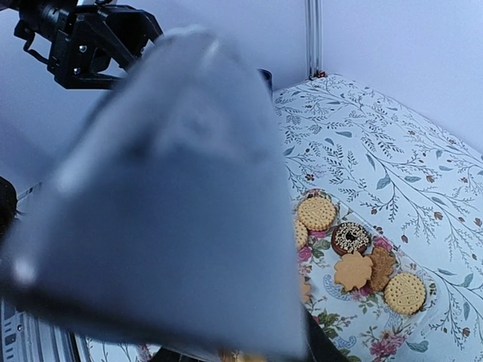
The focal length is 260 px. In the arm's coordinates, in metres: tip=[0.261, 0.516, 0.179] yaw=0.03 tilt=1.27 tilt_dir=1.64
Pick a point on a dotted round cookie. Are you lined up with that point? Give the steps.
Dotted round cookie: at (404, 293)
Going straight down, the gripper lands at: (270, 359)
Gap right in the picture ≈ 0.147 m
Gap up in the picture ≈ 0.040 m
Picture right, in the arm's axes = (cos(yaw), sin(yaw)) = (cos(0.03), sin(0.03)) = (1.000, 0.030)
Picture up, in the arm's axes = (-sin(yaw), cos(yaw)) = (-0.030, 1.000)
Move = gap right · picture right + gap up · picture up = 0.147 · (1.000, 0.030) + 0.040 · (-0.030, 1.000) = (0.146, 0.044) m
New position = tip + move = (0.261, 0.516) + (0.146, 0.044) = (0.407, 0.560) m
Distance to move = √(0.146² + 0.044²) = 0.152 m
Lined up (within 0.02 m)? 0.152 ≥ 0.02, so no
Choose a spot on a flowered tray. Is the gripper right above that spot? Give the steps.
Flowered tray: at (361, 324)
Going straight down, the gripper lands at: (270, 359)
Gap right in the picture ≈ 0.094 m
Gap up in the picture ≈ 0.021 m
Picture right, in the arm's axes = (cos(yaw), sin(yaw)) = (cos(0.03), sin(0.03)) = (1.000, 0.030)
Picture up, in the arm's axes = (-sin(yaw), cos(yaw)) = (-0.030, 1.000)
Move = gap right · picture right + gap up · picture up = 0.094 · (1.000, 0.030) + 0.021 · (-0.030, 1.000) = (0.093, 0.024) m
New position = tip + move = (0.261, 0.516) + (0.093, 0.024) = (0.354, 0.540) m
Distance to move = √(0.093² + 0.024²) = 0.096 m
Lined up (within 0.02 m)? 0.096 ≥ 0.02, so no
